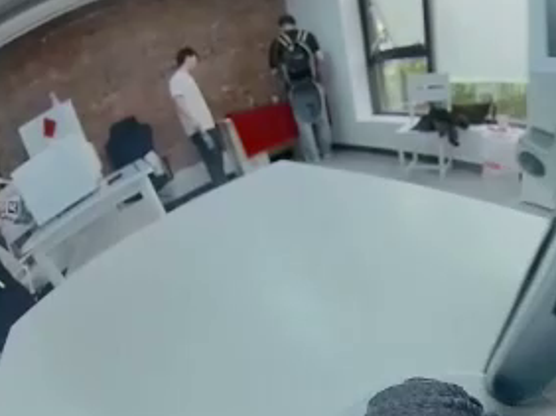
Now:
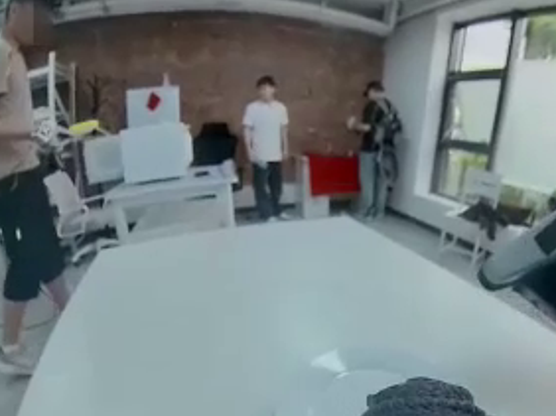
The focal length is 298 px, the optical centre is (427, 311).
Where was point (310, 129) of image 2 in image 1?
[224, 88]
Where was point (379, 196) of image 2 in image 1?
[321, 135]
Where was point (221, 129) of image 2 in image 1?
[131, 123]
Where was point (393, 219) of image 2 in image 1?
[342, 154]
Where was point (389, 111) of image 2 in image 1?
[296, 43]
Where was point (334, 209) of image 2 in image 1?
[273, 162]
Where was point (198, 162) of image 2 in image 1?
[110, 168]
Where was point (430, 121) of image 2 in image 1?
[352, 38]
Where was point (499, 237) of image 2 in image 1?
[464, 141]
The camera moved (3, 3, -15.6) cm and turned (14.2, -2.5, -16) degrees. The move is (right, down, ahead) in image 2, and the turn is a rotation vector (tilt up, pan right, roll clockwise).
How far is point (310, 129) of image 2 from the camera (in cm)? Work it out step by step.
Same point in image 1: (224, 88)
Lens distortion: too large to triangulate
Depth by eye ≈ 340.3 cm
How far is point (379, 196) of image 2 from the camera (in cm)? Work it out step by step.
Same point in image 1: (321, 135)
Lens distortion: too large to triangulate
Depth by eye ≈ 379.6 cm
